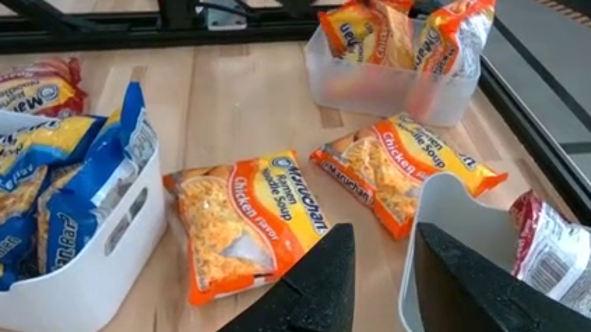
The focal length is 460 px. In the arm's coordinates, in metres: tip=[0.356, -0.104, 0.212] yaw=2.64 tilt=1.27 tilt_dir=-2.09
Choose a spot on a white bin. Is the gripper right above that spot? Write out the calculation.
White bin: pixel (60, 304)
Spot straight below the gripper: below the image
Gap right in the image ≈ -0.175 m
Gap up in the image ≈ 0.090 m
Image right, in the arm's axes = (cos(yaw), sin(yaw)) = (cos(2.64), sin(2.64)) = (-0.877, 0.481)
Image up, in the arm's axes = (-sin(yaw), cos(yaw)) = (-0.481, -0.877)
Move = gap right × image right + gap up × image up = -0.175 × (-0.877, 0.481) + 0.090 × (-0.481, -0.877) = (0.110, -0.163) m
Goal = tip + move = (0.356, -0.104) + (0.110, -0.163) = (0.466, -0.267) m
Length of the move = √(0.110² + (-0.163)²) = 0.197 m
Lined up (within 0.02 m)? 0.197 ≥ 0.02, so no
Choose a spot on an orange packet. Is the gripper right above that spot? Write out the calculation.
Orange packet: pixel (368, 31)
Spot straight below the gripper: below the image
Gap right in the image ≈ 0.014 m
Gap up in the image ≈ 0.431 m
Image right, in the arm's axes = (cos(yaw), sin(yaw)) = (cos(2.64), sin(2.64)) = (-0.877, 0.481)
Image up, in the arm's axes = (-sin(yaw), cos(yaw)) = (-0.481, -0.877)
Move = gap right × image right + gap up × image up = 0.014 × (-0.877, 0.481) + 0.431 × (-0.481, -0.877) = (-0.220, -0.371) m
Goal = tip + move = (0.356, -0.104) + (-0.220, -0.371) = (0.136, -0.475) m
Length of the move = √((-0.220)² + (-0.371)²) = 0.431 m
Lined up (within 0.02 m)? 0.431 ≥ 0.02, so no
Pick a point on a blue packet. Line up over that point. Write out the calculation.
Blue packet: pixel (81, 198)
Spot straight below the gripper: below the image
Gap right in the image ≈ -0.152 m
Gap up in the image ≈ 0.111 m
Image right, in the arm's axes = (cos(yaw), sin(yaw)) = (cos(2.64), sin(2.64)) = (-0.877, 0.481)
Image up, in the arm's axes = (-sin(yaw), cos(yaw)) = (-0.481, -0.877)
Move = gap right × image right + gap up × image up = -0.152 × (-0.877, 0.481) + 0.111 × (-0.481, -0.877) = (0.080, -0.170) m
Goal = tip + move = (0.356, -0.104) + (0.080, -0.170) = (0.436, -0.274) m
Length of the move = √(0.080² + (-0.170)²) = 0.188 m
Already lined up (within 0.02 m)? 0.188 ≥ 0.02, so no
